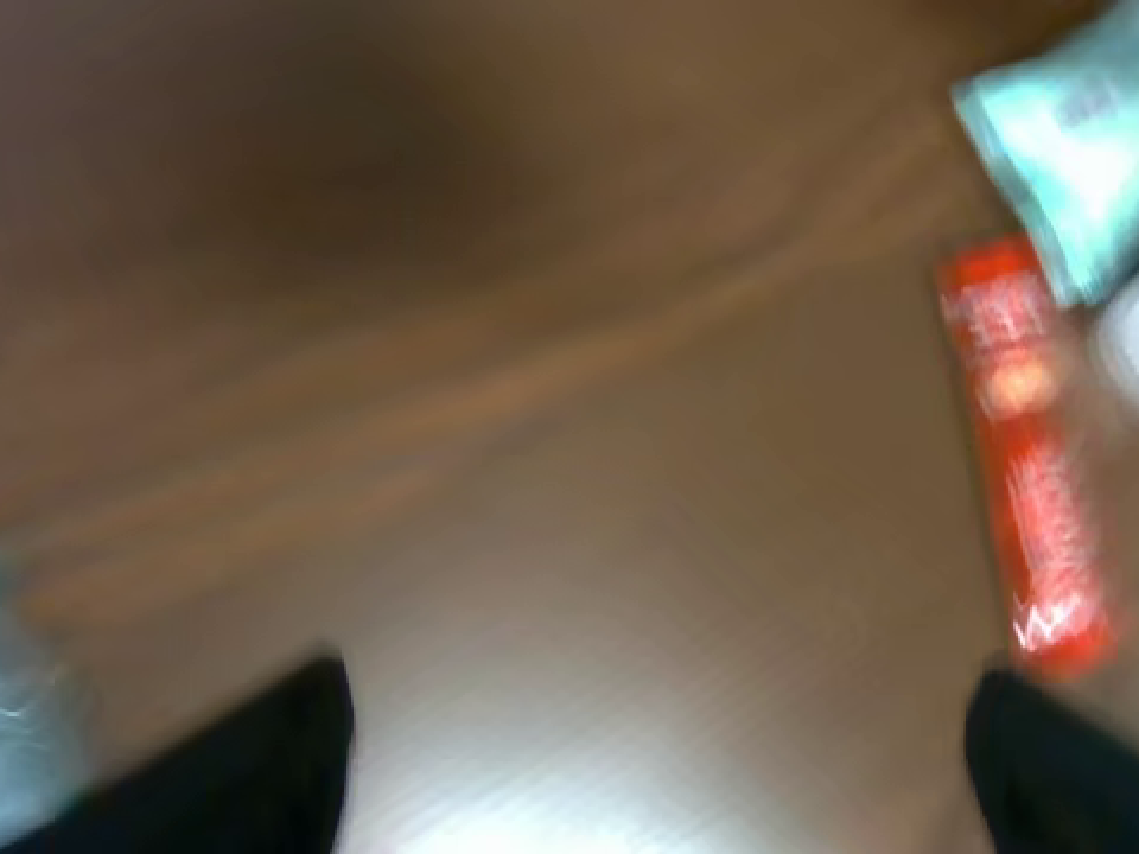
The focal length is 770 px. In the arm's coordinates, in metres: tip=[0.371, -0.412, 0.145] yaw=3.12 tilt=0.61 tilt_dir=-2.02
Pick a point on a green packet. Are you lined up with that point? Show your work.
Green packet: pixel (1106, 122)
Going straight down, the gripper lands at: (529, 576)
Offset right in the image ≈ 0.196 m
Offset up in the image ≈ 0.160 m
Image right, in the arm's axes = (cos(yaw), sin(yaw)) = (cos(3.12), sin(3.12)) = (-1.000, 0.022)
Image up, in the arm's axes = (-sin(yaw), cos(yaw)) = (-0.022, -1.000)
Move = offset right · image right + offset up · image up = 0.196 · (-1.000, 0.022) + 0.160 · (-0.022, -1.000) = (-0.200, -0.156) m
New position = tip + move = (0.371, -0.412) + (-0.200, -0.156) = (0.171, -0.568) m
Length of the move = √((-0.200)² + (-0.156)²) = 0.254 m
Lined up (within 0.02 m)? 0.254 ≥ 0.02, so no
